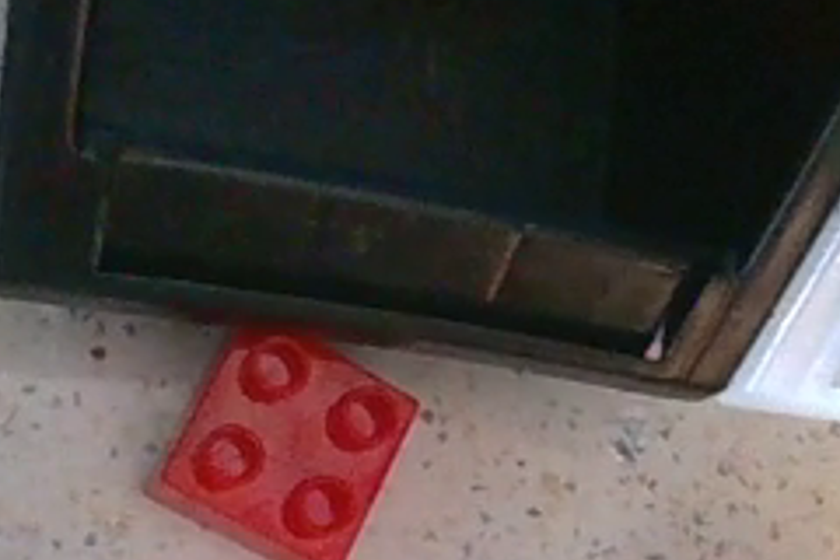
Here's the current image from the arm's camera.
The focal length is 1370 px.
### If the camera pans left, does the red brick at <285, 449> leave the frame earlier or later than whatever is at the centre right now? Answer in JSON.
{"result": "later"}

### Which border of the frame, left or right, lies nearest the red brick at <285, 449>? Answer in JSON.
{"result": "left"}

